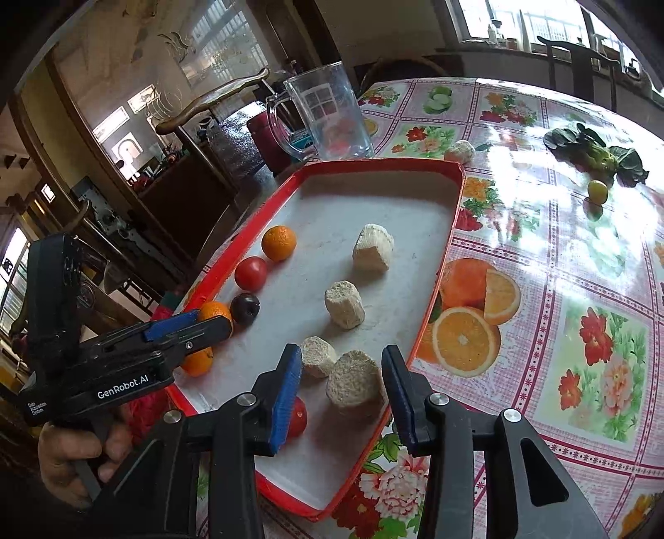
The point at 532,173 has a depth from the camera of 194 millimetres.
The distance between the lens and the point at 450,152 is 232 millimetres.
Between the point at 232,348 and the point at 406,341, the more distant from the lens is the point at 232,348.
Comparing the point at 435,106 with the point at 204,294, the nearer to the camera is the point at 204,294.
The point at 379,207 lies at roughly 232 millimetres from the camera.
